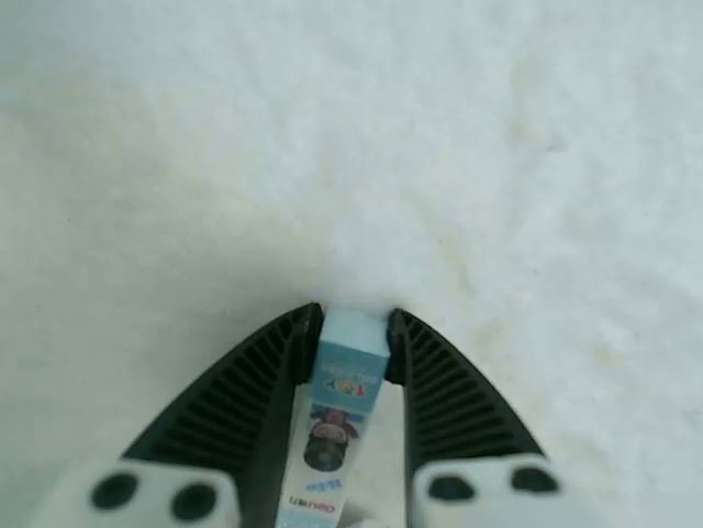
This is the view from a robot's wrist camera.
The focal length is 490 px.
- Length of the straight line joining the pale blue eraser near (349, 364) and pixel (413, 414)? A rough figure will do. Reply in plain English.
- Measured point to point, the pale blue eraser near (349, 364) and pixel (413, 414) are 1 inch apart.
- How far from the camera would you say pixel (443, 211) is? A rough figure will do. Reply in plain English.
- By my estimate, pixel (443, 211) is 5 inches from the camera.
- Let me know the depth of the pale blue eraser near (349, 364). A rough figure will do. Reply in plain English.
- The camera depth at the pale blue eraser near (349, 364) is 5 inches.
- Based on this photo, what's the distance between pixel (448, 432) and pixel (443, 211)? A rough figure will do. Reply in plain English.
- distance from pixel (448, 432) to pixel (443, 211) is roughly 2 inches
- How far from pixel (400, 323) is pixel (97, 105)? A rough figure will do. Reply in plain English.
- The estimated distance from pixel (400, 323) to pixel (97, 105) is 4 inches.
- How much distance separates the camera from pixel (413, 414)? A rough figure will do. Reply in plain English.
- Pixel (413, 414) lies at roughly 4 inches from the camera.
